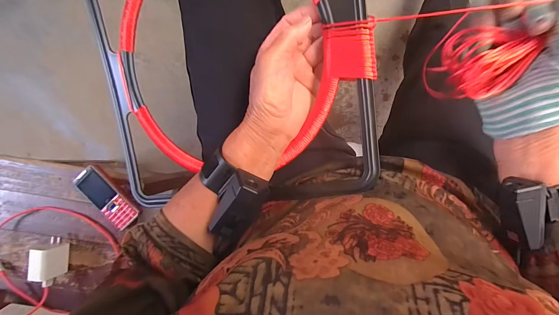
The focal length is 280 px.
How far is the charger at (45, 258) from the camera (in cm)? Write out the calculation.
Edges: (51, 237), (51, 283)
Real size across the view ≈ 9.3 cm
Apparent size = 283 - 237 = 46 px
Depth = focal length · real size / apparent size = 280 · 9.3 / 46 = 56.6 cm
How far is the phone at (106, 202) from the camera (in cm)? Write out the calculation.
Edges: (82, 170), (132, 222)
Real size across the view ≈ 14.3 cm
Apparent size = √((132 - 82)² + (222 - 170)²) = 72 px
Depth = focal length · real size / apparent size = 280 · 14.3 / 72 = 55.6 cm
